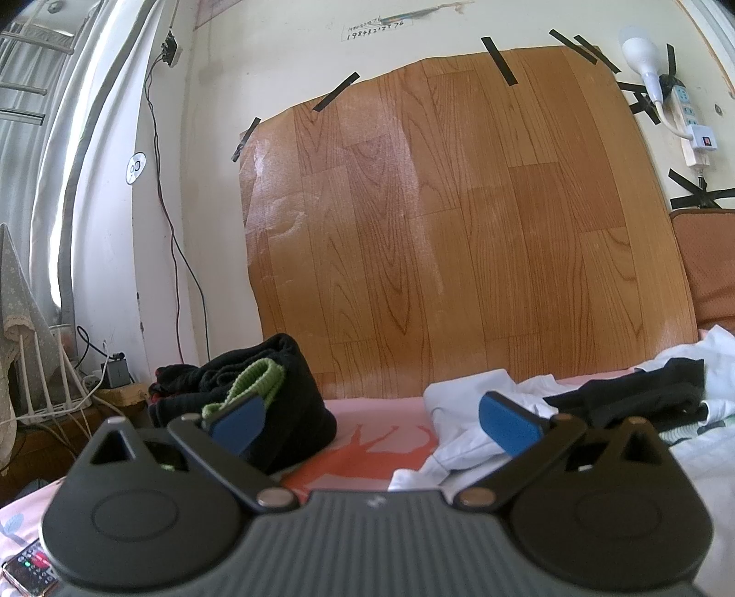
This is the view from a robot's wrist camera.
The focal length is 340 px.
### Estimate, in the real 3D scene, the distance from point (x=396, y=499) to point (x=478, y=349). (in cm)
It comes to 43.0 centimeters.

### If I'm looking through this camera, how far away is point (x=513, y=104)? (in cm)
Point (x=513, y=104) sits about 39.1 centimeters away.

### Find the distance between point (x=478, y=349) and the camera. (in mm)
Its depth is about 467 millimeters.

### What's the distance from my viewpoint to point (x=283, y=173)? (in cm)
The depth is 48.3 centimeters.

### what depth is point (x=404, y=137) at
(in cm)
Its depth is about 43.6 centimeters.

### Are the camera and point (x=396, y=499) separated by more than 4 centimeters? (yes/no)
yes

